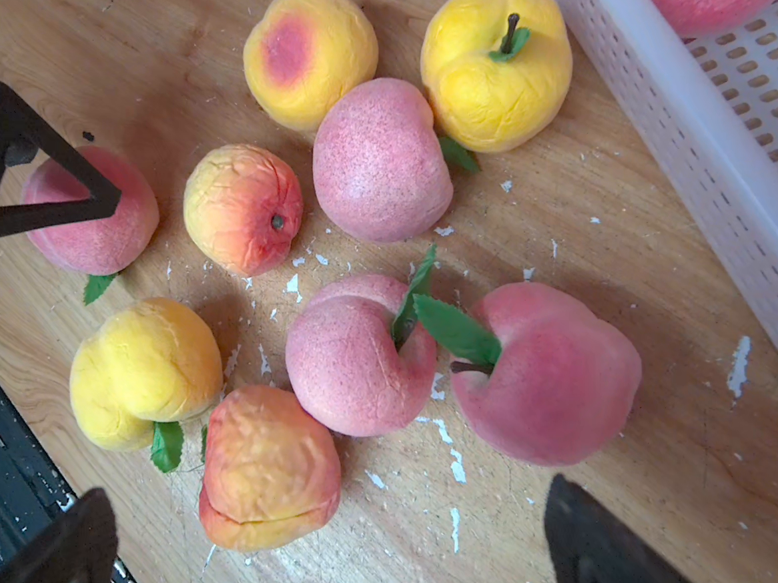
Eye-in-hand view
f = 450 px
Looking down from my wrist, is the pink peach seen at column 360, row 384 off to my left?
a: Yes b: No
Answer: b
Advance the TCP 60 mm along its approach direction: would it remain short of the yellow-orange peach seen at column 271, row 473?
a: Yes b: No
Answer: a
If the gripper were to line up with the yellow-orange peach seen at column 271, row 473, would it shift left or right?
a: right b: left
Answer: b
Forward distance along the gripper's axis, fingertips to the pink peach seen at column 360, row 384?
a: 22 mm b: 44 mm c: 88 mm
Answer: c
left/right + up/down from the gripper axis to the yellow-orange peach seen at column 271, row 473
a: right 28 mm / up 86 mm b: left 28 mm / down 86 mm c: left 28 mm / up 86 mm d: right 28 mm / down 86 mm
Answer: b
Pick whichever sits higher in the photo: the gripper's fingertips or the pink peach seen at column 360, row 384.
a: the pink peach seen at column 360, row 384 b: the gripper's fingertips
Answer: a
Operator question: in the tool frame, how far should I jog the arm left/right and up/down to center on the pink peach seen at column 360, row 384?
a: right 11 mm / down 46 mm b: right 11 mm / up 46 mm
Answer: a
